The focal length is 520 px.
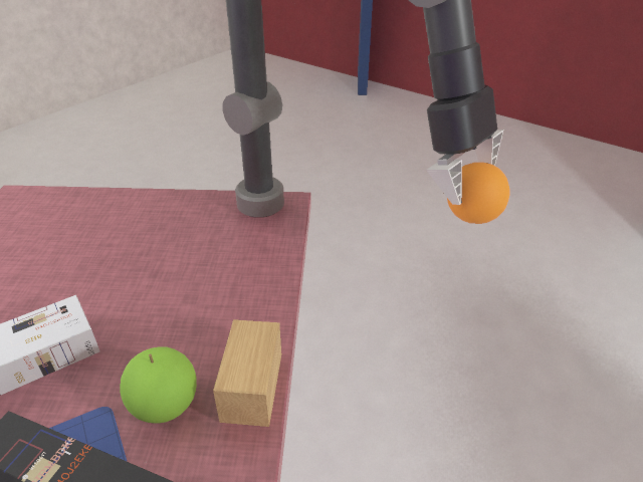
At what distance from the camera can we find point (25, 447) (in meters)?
0.432

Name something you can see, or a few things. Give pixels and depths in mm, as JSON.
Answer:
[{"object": "box", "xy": [18, 351], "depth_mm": 517}, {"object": "block", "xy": [248, 374], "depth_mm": 482}]

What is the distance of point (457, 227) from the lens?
7.295 feet

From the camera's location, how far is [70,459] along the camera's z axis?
424 mm

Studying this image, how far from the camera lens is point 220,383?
47.3 centimetres

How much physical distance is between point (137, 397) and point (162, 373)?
0.030m

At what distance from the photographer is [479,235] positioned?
2.180 m

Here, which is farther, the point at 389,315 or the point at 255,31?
the point at 389,315

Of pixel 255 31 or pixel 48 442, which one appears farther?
pixel 255 31

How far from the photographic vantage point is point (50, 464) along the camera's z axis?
1.378ft

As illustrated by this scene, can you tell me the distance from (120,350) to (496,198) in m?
0.435

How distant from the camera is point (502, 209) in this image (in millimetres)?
542

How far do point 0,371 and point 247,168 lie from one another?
0.396 m

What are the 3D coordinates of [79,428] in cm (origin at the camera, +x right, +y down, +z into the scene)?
(-23.4, 18.1, 49.2)

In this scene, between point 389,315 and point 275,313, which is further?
point 389,315

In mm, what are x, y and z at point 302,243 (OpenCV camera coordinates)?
(-26, 4, 724)

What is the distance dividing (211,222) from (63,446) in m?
0.392

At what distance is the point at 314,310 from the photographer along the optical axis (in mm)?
1829
